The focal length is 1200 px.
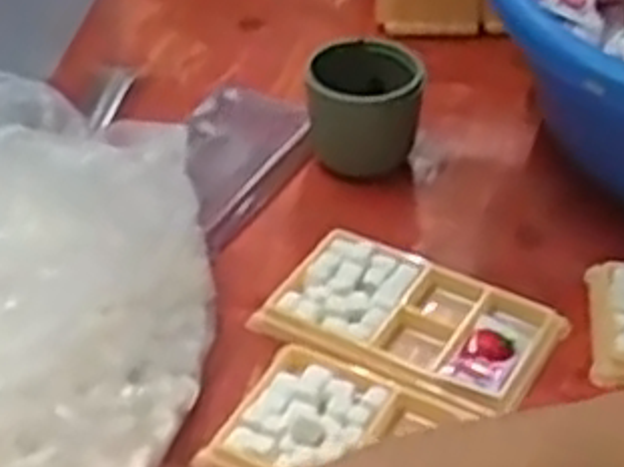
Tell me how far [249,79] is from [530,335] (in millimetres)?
273

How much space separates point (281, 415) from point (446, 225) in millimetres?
169

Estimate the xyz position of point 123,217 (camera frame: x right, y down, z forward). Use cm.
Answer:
(-8.4, -0.8, 54.3)

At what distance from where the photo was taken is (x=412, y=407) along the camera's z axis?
548mm

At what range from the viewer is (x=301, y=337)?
586 mm

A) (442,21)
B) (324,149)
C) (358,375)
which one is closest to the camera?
(358,375)

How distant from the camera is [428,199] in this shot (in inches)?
26.87

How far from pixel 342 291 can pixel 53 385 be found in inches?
5.98

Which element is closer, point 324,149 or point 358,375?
point 358,375

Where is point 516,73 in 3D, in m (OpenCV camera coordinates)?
(0.129, -0.101, 0.743)

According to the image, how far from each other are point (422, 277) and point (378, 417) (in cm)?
9.6

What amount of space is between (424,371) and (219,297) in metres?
0.12

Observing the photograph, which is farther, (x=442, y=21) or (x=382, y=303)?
(x=442, y=21)

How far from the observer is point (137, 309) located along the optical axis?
1.870ft

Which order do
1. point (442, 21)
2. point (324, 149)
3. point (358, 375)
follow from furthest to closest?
point (442, 21) → point (324, 149) → point (358, 375)

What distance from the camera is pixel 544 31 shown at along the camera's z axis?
1.945 feet

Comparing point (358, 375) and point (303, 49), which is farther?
point (303, 49)

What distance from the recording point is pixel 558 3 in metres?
0.64

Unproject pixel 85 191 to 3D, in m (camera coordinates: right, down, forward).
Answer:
(-0.098, -0.019, 0.526)

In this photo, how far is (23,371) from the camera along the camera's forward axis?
0.51 m

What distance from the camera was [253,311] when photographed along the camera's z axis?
615 millimetres

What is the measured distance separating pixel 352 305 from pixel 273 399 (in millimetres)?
72

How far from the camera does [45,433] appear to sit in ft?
1.66
